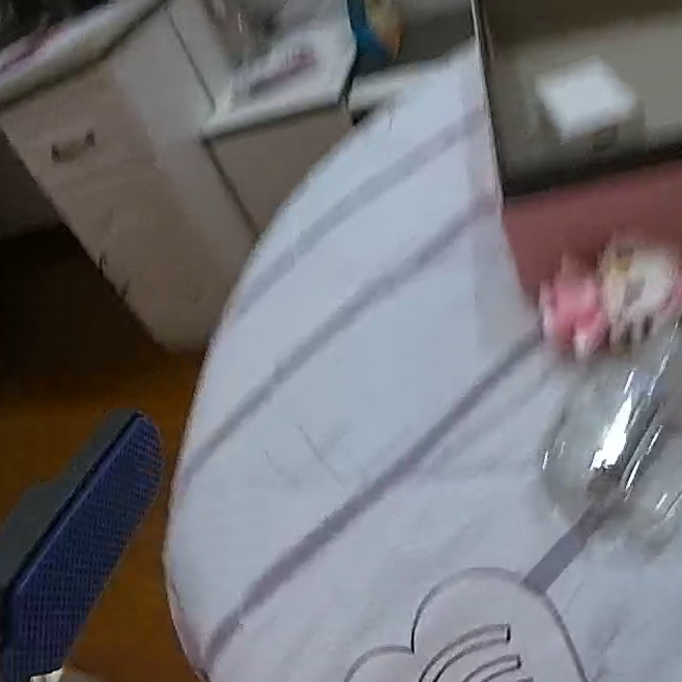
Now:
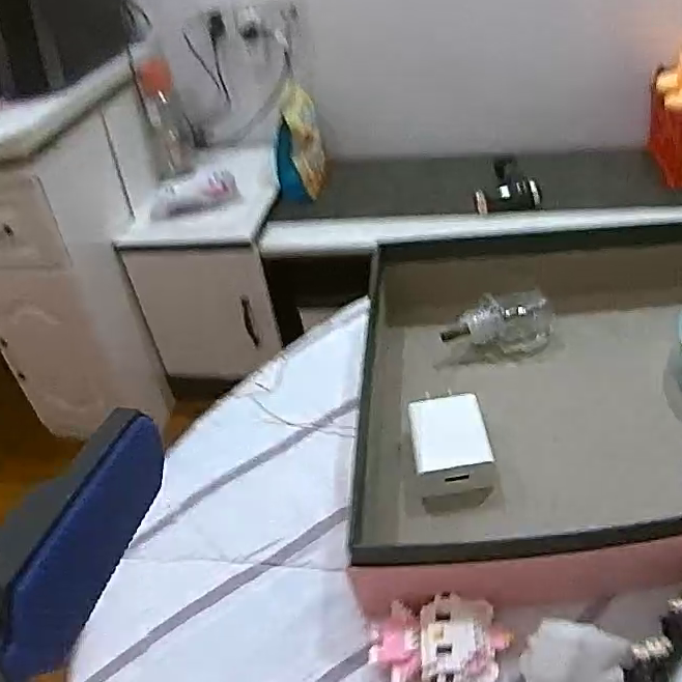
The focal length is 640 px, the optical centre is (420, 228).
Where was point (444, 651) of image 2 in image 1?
[635, 290]
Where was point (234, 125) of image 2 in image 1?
[302, 1]
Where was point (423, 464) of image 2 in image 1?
[564, 135]
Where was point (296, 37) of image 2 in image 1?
out of view
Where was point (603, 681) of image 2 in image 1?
out of view
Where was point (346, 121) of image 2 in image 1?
out of view
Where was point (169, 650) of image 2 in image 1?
[297, 388]
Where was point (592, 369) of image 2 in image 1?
out of view
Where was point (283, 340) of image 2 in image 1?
hidden
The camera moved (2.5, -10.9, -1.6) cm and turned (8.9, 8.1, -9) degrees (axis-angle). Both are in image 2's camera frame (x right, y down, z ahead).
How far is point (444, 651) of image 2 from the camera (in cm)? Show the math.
Match in image 1: (635, 290)
Lens distortion: too large to triangulate
Depth by eye ≈ 21.7 cm
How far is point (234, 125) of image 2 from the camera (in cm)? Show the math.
Match in image 1: (302, 1)
Lens distortion: too large to triangulate
Depth by eye ≈ 140.0 cm
